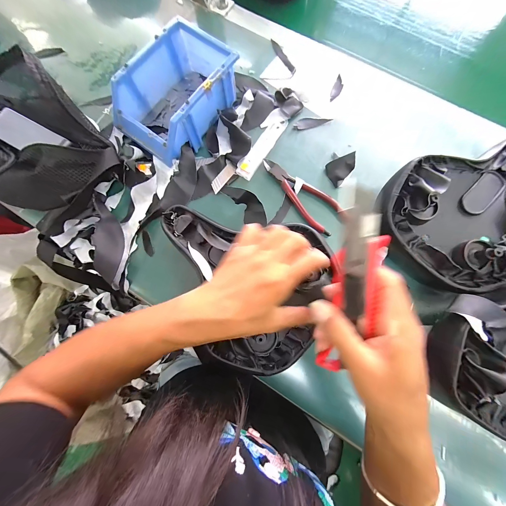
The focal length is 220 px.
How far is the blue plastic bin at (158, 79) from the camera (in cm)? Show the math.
Edges: (212, 36), (134, 141)
True span: about 19.8 cm
Span in the image = sqrt((212 - 134)^2 + (141 - 36)^2) = 131 px
Distance from the camera = focal length * true span / span in the image = 220 * 19.8 / 131 = 33.3 cm
